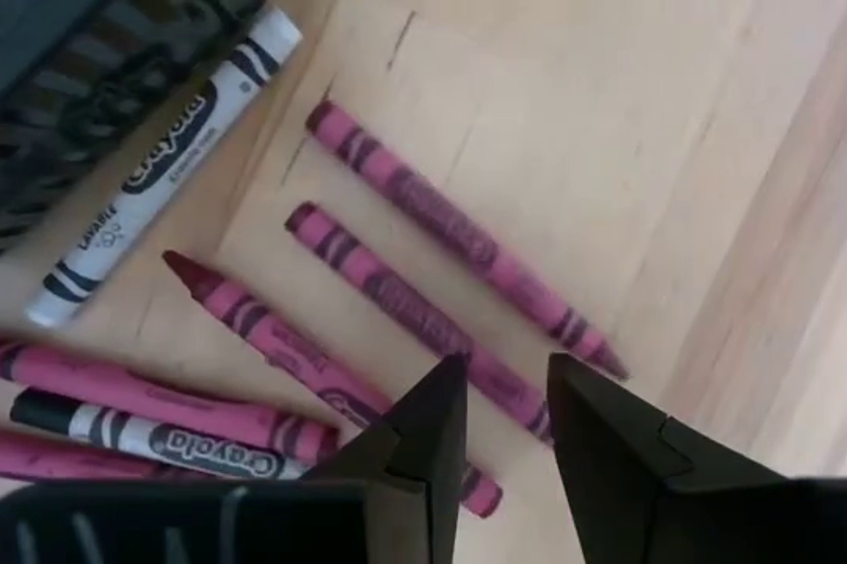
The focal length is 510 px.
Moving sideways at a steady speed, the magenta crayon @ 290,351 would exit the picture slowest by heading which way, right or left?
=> right
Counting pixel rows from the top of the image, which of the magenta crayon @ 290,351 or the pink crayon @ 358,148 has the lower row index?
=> the pink crayon
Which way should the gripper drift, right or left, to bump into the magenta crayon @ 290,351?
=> left
